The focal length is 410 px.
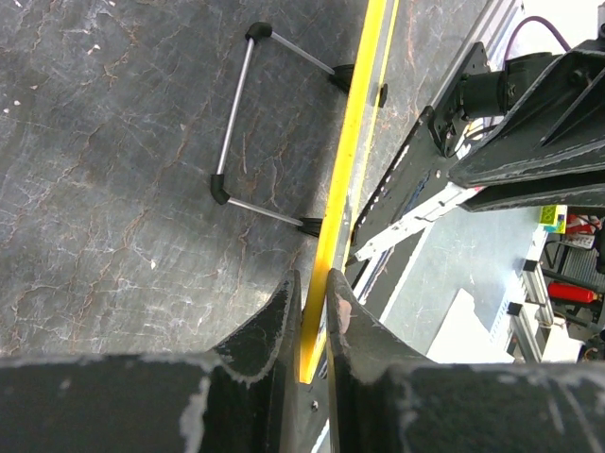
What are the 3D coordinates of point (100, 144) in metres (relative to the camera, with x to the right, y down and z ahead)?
(-0.134, -0.054, 0.275)

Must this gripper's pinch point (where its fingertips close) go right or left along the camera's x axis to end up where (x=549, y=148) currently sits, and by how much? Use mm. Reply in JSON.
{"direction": "right", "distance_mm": 102}

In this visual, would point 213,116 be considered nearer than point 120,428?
No

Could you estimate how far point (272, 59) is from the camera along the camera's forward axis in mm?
364

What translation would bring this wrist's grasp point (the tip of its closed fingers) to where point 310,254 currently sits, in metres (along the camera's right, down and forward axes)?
(0.005, 0.010, 0.273)

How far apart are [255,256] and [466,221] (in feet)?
1.40

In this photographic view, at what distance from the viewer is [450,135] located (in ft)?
1.90

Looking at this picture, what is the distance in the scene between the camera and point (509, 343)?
2.814ft

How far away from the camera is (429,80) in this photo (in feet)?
1.80

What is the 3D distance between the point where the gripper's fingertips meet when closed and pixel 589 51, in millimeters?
157

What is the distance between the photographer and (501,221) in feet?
2.52

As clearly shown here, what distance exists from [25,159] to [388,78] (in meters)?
0.38

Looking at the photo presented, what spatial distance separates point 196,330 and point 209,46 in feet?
0.75

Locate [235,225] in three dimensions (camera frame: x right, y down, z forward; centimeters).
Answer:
(-5.7, -0.1, 35.5)

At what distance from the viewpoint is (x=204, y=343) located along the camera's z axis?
0.35m

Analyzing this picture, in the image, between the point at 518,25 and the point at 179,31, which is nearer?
the point at 179,31

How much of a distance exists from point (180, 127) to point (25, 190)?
0.11 m

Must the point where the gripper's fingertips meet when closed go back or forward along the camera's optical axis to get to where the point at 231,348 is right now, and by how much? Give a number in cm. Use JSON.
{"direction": "back", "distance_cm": 6.8}

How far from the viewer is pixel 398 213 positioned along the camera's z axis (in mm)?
524

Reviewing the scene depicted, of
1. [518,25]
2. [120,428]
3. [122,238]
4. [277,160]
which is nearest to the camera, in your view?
[120,428]

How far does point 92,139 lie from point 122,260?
3.32 inches

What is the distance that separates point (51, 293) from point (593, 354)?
115.9 cm

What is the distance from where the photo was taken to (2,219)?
0.24 m

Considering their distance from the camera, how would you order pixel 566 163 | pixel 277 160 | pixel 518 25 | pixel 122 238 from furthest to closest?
pixel 518 25, pixel 277 160, pixel 122 238, pixel 566 163

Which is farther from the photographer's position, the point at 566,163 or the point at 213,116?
the point at 213,116

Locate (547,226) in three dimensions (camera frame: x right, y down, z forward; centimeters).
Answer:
(56.6, -0.1, 91.6)

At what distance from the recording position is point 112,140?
0.28 metres
